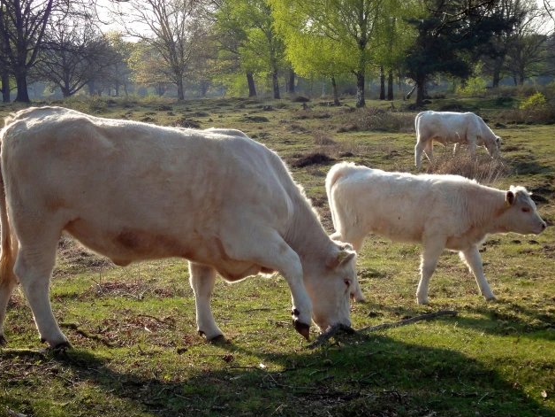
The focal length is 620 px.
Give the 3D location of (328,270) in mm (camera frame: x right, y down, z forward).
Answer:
(589, 718, 7247)

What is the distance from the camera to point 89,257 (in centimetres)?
1197

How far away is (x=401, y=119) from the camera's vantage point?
30236 mm

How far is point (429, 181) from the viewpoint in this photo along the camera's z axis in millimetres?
10169

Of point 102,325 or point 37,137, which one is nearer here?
point 37,137

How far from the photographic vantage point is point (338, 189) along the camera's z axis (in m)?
10.5

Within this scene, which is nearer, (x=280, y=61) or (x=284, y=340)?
(x=284, y=340)

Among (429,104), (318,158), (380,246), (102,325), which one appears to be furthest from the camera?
(429,104)

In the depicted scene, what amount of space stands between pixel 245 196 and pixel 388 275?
17.1 ft

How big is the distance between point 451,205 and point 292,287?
4.36 m

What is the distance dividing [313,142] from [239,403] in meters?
20.7

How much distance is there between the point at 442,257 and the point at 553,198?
5.91 meters

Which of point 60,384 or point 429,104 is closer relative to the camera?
point 60,384

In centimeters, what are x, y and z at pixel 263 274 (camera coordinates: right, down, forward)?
(-16, 75, 711)

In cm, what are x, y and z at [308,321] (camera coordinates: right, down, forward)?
(32, 114, 630)

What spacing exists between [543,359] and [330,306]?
236 centimetres

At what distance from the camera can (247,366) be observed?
5855mm

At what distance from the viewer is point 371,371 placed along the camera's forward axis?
5.51 metres

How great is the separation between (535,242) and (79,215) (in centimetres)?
1008

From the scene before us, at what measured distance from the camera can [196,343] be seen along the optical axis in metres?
6.73

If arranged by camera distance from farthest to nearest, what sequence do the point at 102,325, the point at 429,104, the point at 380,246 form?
the point at 429,104 > the point at 380,246 > the point at 102,325

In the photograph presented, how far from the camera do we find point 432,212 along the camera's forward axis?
977 centimetres

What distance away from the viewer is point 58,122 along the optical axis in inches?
238
